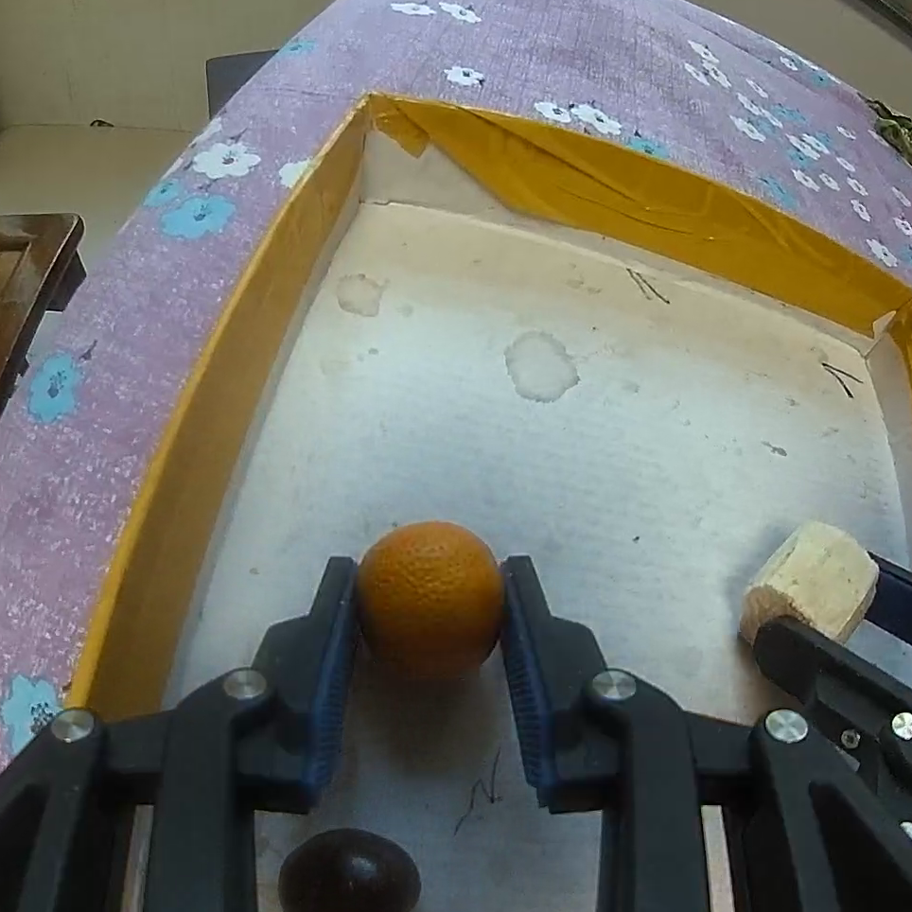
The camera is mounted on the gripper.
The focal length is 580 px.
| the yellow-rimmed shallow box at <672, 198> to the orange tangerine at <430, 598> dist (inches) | 6 |
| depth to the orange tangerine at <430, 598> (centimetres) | 10 |
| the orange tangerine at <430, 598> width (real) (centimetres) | 3 |
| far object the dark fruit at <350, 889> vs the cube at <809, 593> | cube |
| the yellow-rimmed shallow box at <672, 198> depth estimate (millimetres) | 175 |
